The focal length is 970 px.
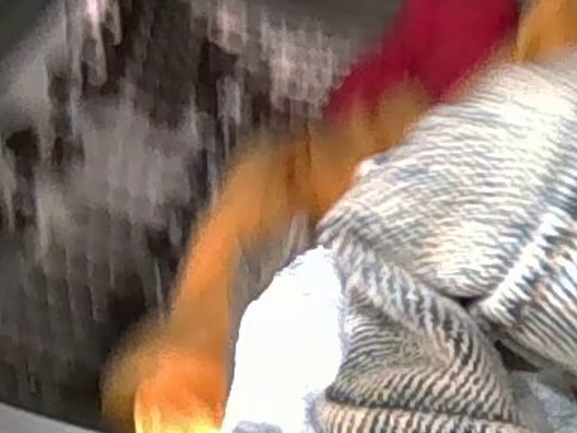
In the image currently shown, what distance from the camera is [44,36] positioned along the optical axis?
0.543 meters

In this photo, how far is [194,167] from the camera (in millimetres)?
523

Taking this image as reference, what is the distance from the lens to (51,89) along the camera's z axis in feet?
1.744

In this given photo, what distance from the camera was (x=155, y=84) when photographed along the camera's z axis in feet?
1.839

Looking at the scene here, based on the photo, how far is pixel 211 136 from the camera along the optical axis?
54.3 cm

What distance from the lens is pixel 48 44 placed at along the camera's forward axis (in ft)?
1.785

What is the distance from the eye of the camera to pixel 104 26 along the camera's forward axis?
576mm
